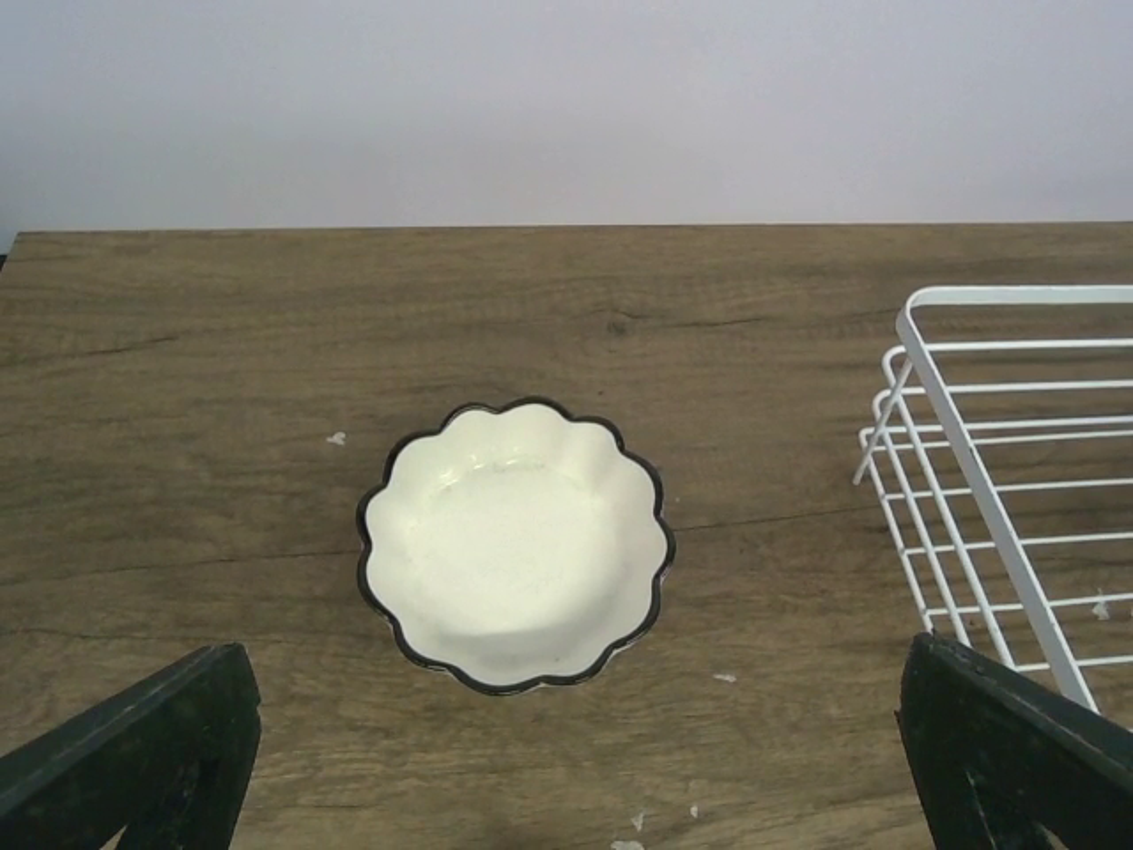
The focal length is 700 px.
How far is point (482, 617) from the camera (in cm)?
32.5
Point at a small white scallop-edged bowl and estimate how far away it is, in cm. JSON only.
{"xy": [521, 548], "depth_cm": 34.3}
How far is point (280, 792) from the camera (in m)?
0.289
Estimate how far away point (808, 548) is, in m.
0.366
